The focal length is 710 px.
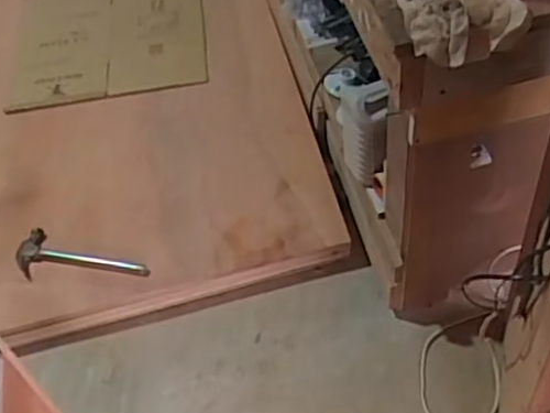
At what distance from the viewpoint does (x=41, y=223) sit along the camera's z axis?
5.886 feet

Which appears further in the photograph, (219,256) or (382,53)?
(219,256)

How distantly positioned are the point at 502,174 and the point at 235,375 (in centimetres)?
72.2

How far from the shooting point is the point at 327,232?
1.75m

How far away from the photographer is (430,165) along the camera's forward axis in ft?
3.96

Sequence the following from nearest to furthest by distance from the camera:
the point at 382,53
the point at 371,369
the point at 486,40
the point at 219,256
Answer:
1. the point at 486,40
2. the point at 382,53
3. the point at 371,369
4. the point at 219,256

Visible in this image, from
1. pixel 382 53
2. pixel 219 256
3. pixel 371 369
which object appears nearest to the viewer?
pixel 382 53

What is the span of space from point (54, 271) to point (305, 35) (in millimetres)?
864

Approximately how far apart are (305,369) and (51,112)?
104.2 cm

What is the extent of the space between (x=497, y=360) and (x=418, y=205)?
16.35 inches

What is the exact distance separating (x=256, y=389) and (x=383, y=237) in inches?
16.69

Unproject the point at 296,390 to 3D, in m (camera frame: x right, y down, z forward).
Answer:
(0.048, 0.392, 1.556)

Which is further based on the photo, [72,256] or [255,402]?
[72,256]

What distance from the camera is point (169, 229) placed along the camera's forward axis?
179.4cm

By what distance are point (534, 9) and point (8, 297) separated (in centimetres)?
124.8

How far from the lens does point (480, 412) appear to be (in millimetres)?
1428

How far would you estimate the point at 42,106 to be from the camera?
2069 mm

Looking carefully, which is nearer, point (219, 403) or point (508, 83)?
point (508, 83)

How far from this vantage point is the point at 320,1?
183.7cm

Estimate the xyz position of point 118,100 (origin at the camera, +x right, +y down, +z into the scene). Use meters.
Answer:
(-0.439, -0.299, 2.026)

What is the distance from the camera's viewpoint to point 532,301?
3.530 ft

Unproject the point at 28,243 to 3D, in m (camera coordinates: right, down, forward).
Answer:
(-0.580, 0.085, 1.744)

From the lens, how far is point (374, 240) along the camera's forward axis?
1607 millimetres
